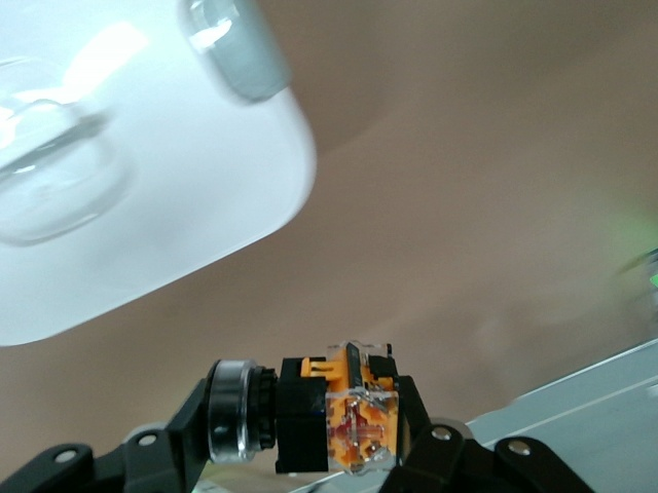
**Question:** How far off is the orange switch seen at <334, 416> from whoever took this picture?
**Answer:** about 12.7 cm

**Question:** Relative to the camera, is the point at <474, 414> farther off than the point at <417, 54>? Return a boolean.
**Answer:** true

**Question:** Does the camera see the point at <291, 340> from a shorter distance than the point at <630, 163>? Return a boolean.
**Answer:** false

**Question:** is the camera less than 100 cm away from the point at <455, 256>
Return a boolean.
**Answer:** true

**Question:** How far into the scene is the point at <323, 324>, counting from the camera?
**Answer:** about 55.3 cm

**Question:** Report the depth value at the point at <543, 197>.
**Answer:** about 46.9 cm

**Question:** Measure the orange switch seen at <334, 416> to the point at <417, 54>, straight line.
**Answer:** about 34.7 cm

